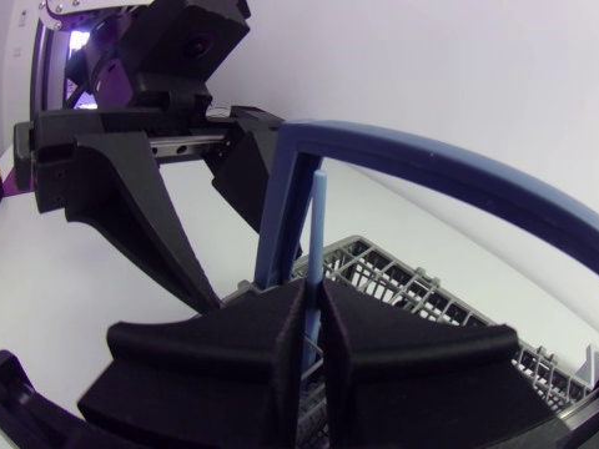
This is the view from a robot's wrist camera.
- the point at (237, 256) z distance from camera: 36.4 centimeters.
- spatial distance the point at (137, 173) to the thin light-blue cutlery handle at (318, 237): 7.0 centimeters.
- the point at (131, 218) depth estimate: 10.6 centimeters.
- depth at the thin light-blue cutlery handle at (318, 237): 9.8 centimeters.
